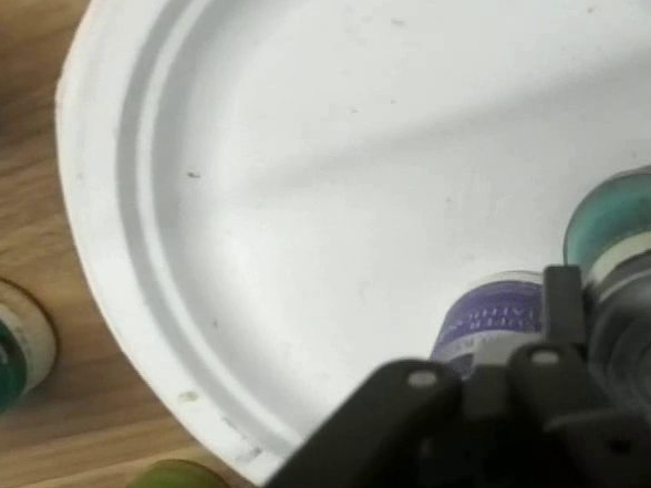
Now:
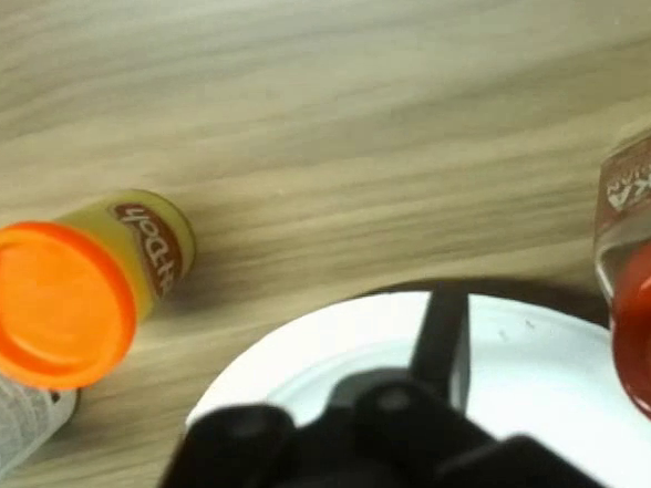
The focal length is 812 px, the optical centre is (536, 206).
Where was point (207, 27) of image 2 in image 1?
out of view
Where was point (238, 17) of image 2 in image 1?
out of view
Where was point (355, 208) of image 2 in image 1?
out of view
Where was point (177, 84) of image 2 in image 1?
out of view
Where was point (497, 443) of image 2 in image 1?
on the gripper
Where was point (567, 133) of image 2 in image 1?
out of view
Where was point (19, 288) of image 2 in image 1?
out of view
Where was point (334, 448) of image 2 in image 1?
on the gripper
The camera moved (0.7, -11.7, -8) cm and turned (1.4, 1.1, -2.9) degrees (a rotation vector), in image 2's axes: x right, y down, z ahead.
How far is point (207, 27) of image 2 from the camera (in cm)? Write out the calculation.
Match in image 1: out of view, so can't triangulate
Depth ≈ 25.5 cm
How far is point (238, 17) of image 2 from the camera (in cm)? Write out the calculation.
Match in image 1: out of view, so can't triangulate
Depth ≈ 25.3 cm
